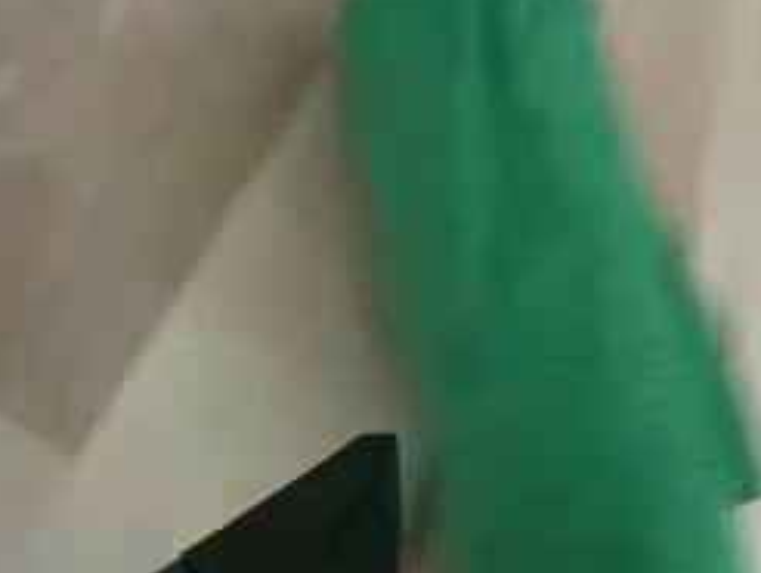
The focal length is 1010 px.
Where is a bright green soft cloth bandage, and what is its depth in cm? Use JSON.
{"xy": [598, 478], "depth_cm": 13.5}
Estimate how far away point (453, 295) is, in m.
0.142
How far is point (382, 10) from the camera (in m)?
0.152
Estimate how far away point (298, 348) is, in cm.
14.7
